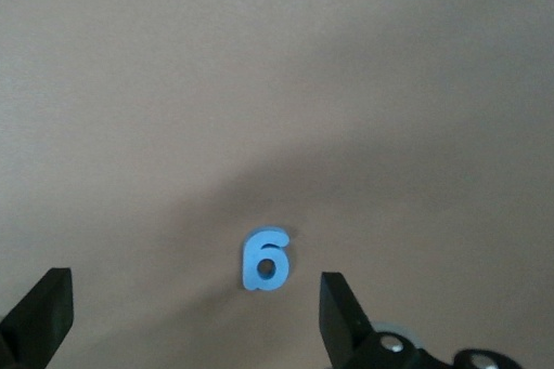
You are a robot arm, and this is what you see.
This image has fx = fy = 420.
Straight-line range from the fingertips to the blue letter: 6.9 cm.
